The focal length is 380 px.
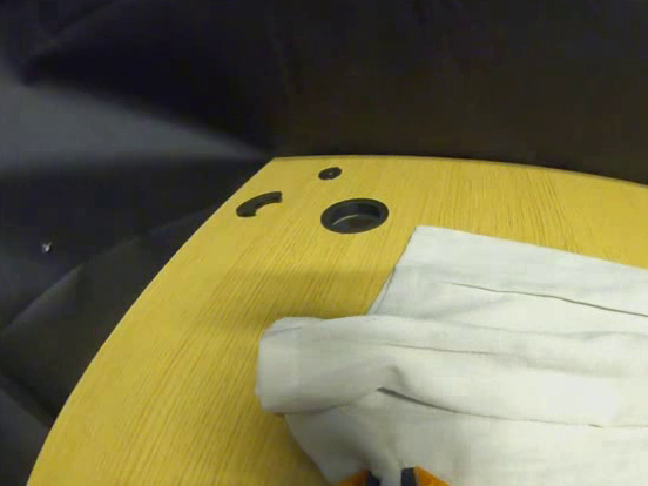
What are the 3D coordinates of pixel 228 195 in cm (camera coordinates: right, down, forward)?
(-12.1, -7.1, 46.4)

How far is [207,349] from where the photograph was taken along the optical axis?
0.207 m

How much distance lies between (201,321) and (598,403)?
231mm

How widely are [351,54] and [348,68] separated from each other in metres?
0.018

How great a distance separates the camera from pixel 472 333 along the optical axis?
0.157 m

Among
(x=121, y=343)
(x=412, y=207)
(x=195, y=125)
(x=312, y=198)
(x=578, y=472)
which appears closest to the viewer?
(x=578, y=472)

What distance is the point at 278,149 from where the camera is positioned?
432 millimetres

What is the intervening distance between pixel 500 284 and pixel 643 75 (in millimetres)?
255

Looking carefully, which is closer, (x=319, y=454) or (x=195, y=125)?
(x=319, y=454)

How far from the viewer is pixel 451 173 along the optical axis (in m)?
0.355

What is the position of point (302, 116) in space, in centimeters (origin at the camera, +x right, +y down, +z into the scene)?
(-2.7, -15.1, 37.6)

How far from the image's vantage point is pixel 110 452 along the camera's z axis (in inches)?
5.99

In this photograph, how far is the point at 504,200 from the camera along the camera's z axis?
0.983 ft

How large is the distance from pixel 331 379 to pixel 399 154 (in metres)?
0.314

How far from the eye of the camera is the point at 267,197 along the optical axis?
0.365 metres

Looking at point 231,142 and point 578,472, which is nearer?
point 578,472

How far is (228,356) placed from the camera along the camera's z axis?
200mm

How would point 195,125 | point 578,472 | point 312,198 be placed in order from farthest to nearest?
point 195,125 > point 312,198 > point 578,472

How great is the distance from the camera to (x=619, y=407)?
11.2 cm

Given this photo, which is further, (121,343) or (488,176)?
(488,176)

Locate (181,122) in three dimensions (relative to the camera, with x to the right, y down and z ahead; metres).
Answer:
(-0.166, -0.161, 0.391)

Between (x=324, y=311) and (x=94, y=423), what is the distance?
16.5 centimetres

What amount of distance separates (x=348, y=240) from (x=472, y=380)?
164 millimetres
